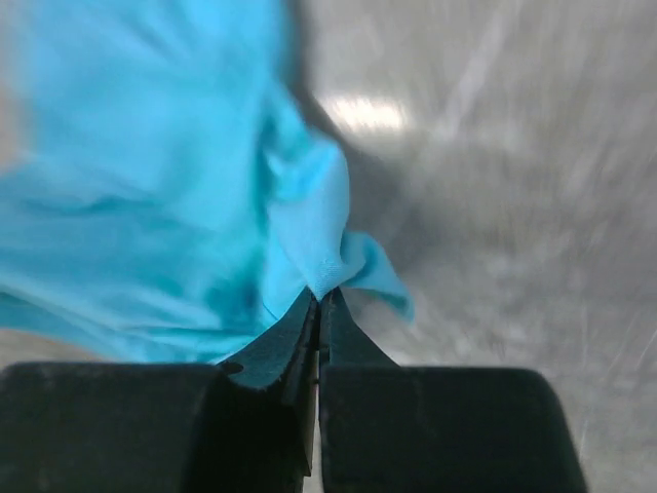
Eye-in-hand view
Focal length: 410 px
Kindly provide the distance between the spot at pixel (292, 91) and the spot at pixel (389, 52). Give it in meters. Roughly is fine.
Estimated: 0.06 m.
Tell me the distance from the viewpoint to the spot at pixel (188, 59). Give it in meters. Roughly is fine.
0.23 m.
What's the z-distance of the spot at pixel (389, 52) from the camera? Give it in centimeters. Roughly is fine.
Approximately 21 cm.
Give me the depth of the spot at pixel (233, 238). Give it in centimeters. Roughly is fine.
Close to 24 cm.
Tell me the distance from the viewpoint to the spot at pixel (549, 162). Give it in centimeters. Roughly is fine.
20 cm from the camera.
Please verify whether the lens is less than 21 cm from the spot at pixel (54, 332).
No
